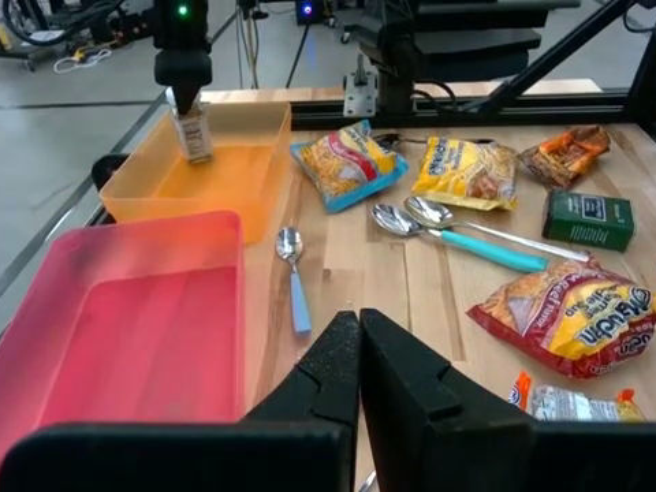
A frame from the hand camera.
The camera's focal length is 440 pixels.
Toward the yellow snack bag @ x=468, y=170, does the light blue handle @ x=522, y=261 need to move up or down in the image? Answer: up
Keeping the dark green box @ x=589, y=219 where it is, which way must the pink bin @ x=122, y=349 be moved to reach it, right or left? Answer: right
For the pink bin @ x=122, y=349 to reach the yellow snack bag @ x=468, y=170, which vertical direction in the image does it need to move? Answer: up
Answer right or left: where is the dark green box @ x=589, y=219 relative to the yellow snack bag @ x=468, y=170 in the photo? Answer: right
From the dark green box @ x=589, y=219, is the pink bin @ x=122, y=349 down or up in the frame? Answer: down
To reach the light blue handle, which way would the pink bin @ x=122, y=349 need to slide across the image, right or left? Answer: right
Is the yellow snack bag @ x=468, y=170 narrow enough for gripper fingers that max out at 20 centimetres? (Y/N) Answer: Y
